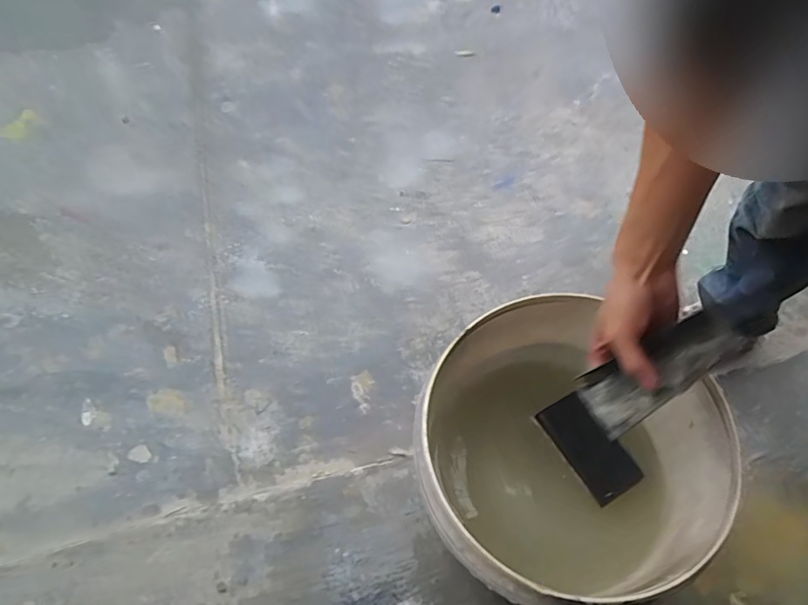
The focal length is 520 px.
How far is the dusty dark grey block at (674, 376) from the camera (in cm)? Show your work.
Endpoints: (590, 415), (724, 320)
True size ≈ 15.4 cm
Apparent size = sqrt((724 - 590)^2 + (415 - 320)^2) = 164 px
Distance = focal length * true size / apparent size = 520 * 15.4 / 164 = 48.8 cm
